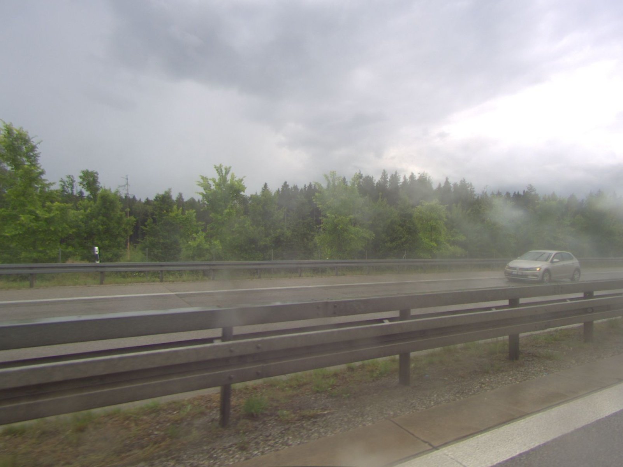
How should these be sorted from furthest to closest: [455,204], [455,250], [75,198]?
[455,204]
[455,250]
[75,198]

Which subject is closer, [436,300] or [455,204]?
[436,300]

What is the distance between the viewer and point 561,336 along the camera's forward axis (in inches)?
245

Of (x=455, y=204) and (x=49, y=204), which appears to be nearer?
(x=49, y=204)

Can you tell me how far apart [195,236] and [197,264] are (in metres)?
2.88

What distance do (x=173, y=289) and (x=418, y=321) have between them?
9694 millimetres

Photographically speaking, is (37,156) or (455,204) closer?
(37,156)

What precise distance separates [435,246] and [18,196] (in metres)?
22.7

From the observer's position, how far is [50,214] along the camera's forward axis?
14850 mm

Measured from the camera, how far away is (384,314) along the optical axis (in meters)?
4.39

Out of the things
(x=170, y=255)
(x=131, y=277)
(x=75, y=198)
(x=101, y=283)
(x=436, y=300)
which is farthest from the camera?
(x=170, y=255)

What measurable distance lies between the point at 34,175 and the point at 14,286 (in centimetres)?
500

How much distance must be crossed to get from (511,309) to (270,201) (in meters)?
16.7

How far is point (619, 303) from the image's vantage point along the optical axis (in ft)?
19.6

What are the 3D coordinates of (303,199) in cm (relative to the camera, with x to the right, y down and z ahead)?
(-46, -189, 2178)

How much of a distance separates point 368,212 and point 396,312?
768 inches

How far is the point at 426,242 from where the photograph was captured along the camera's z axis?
25688 mm

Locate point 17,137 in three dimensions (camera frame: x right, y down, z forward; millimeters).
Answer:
(-11259, -3544, 14774)

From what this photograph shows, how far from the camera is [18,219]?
51.4 ft

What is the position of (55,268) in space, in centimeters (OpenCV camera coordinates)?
(-858, 112, 1292)

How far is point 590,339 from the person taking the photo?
5.96 m

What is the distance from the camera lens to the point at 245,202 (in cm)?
2074

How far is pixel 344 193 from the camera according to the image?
2278 centimetres
